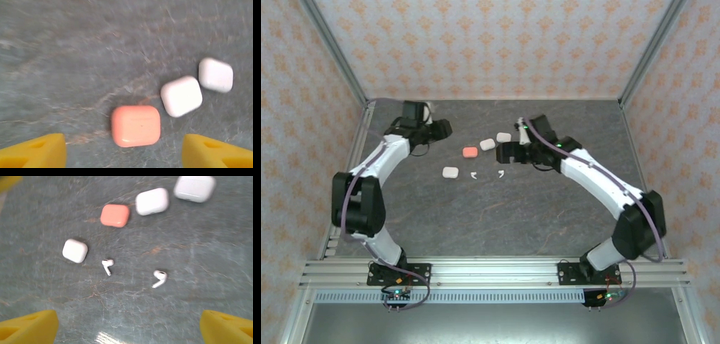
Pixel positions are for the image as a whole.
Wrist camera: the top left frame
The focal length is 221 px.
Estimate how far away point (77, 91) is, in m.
0.241
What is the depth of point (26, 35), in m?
0.230
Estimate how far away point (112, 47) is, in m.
0.271
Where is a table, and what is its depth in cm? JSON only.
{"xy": [29, 12], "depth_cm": 23.6}
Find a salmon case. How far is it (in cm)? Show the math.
Position in the image: (136, 125)
Edge pixels: (110, 127), (160, 125)
Size in the image = √((160 − 110)² + (127 − 125)²) = 50 px
Actual size ≈ 5.8 cm
Depth = focal length × actual size / size in the image = 221 × 5.8 / 50 = 25.6 cm
